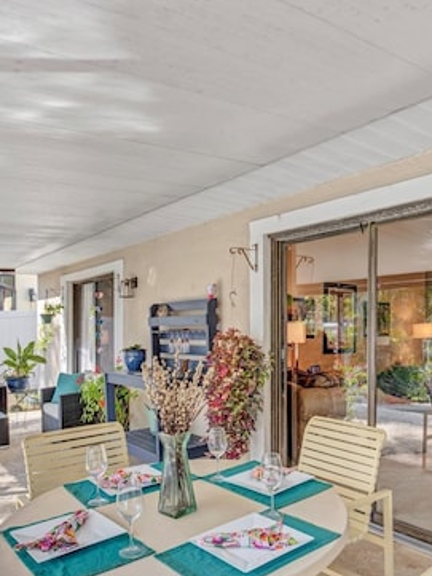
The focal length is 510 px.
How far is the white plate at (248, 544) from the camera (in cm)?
160.3
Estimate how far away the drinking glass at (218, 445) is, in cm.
234.6
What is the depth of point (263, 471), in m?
2.354
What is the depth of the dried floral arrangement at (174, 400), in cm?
203.1
